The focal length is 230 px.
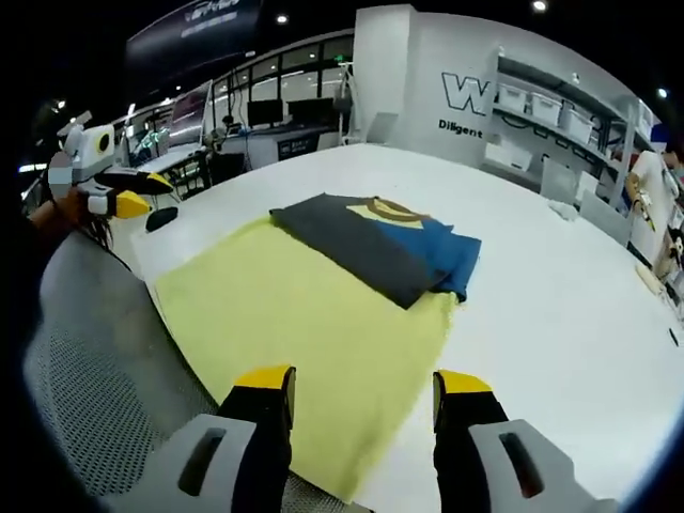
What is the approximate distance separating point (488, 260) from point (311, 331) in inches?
11.64

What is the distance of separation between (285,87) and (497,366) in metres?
4.809

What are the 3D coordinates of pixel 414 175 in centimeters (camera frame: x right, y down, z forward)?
(19.1, -29.4, 66.3)

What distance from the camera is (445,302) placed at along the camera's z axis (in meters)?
0.245

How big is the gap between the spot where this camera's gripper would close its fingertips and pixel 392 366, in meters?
0.076

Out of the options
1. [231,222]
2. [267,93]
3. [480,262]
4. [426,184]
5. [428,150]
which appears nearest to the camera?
[480,262]

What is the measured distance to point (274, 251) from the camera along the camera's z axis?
0.318m

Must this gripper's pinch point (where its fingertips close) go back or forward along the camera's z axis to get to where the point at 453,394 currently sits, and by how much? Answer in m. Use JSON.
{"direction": "back", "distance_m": 0.052}

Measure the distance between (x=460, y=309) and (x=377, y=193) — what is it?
35.2 cm

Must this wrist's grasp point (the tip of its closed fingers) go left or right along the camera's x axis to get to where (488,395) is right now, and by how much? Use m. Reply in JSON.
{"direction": "right", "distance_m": 0.043}

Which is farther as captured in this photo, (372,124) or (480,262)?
(372,124)

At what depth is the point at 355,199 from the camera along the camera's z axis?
0.468 meters

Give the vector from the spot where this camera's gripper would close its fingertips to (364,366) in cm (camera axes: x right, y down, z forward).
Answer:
(-0.2, 3.4, 6.3)

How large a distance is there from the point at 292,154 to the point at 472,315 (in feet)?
7.807

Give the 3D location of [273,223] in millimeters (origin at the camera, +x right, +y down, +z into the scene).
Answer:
(-145, -78, 378)

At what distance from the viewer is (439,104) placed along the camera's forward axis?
77.39 inches

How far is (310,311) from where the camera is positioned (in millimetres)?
238

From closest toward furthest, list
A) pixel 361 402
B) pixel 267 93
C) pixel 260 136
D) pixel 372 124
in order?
pixel 361 402
pixel 260 136
pixel 372 124
pixel 267 93

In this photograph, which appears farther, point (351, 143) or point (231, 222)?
point (351, 143)

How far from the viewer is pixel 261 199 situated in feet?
1.568

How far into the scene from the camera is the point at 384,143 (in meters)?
2.017

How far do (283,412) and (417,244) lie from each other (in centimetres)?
31.0

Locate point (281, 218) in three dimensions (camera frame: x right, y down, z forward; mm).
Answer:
(-123, -83, 362)

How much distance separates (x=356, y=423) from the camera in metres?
0.147

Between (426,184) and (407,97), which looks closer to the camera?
(426,184)

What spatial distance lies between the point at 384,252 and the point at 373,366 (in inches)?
6.68

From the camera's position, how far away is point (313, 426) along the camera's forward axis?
0.470 feet
